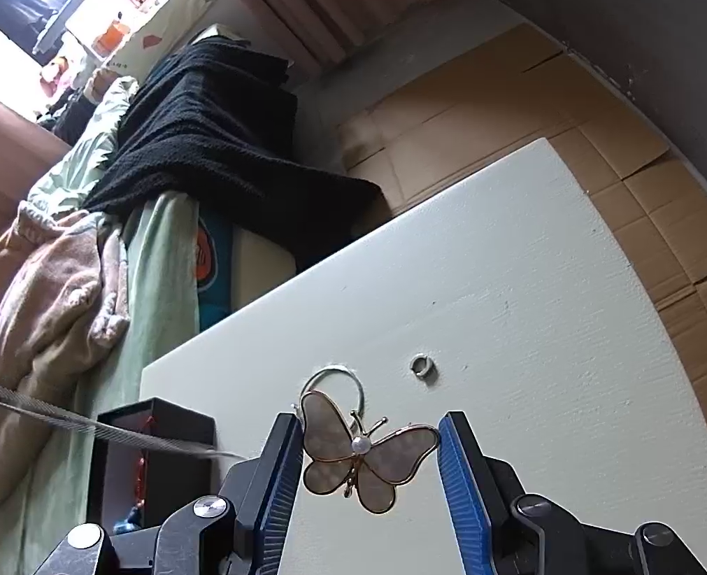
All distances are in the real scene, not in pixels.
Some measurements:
distance from the spot at pixel x=357, y=130 to the spot at pixel x=120, y=131? Spell it out.
six hundred eighty-one millimetres

what depth is the spot at pixel x=357, y=130 at
Spell it out.
one thousand one hundred ninety-three millimetres

Is the spot at pixel x=647, y=414 nearer the camera than the spot at pixel x=248, y=450, or is it the reverse?
the spot at pixel x=647, y=414

Taking 2000 millimetres as the threshold, is the spot at pixel x=289, y=250 beyond it from the camera? Return a boolean.
false

Check if the spot at pixel x=120, y=131 is closer to camera than the spot at pixel x=466, y=186. Return a boolean.
false

How much distance separates the camera from the spot at pixel x=283, y=383? Spell it out.
two hundred ninety-four millimetres

